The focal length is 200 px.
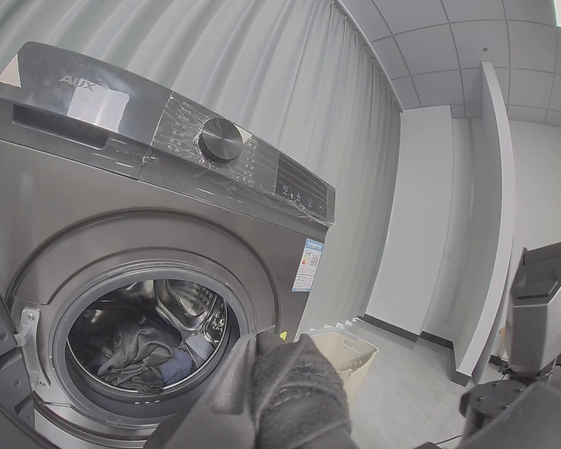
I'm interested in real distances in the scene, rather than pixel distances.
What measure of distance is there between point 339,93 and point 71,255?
1.75 meters

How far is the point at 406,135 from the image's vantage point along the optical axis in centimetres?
247.6

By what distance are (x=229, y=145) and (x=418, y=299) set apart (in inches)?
102.19

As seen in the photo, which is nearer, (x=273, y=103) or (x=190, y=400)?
(x=190, y=400)

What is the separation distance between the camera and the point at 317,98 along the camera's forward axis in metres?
1.20

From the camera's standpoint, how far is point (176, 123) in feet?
0.68

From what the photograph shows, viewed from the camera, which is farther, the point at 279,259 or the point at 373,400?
the point at 373,400

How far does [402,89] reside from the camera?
2.23 m

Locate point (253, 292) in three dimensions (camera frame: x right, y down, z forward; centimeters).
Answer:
(-4.5, 11.7, 33.5)

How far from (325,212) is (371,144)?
5.867 feet

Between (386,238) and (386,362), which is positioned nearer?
(386,362)

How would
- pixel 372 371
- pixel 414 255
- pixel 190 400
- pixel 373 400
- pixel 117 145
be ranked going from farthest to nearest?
pixel 414 255
pixel 372 371
pixel 373 400
pixel 190 400
pixel 117 145

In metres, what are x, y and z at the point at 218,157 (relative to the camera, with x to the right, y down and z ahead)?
(-0.075, -0.083, 0.234)

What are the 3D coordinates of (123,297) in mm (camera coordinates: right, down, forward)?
(-398, 188, 406)

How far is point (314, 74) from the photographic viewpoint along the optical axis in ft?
3.85

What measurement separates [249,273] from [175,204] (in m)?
0.17

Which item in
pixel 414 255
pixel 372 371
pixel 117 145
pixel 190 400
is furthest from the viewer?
pixel 414 255

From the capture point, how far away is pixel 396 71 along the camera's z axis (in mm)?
1975

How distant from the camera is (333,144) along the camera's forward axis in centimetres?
135.6

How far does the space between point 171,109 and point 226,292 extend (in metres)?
0.27

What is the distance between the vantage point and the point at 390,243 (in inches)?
92.17

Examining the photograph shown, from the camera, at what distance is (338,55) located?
1359 millimetres

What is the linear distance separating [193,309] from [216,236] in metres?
0.43
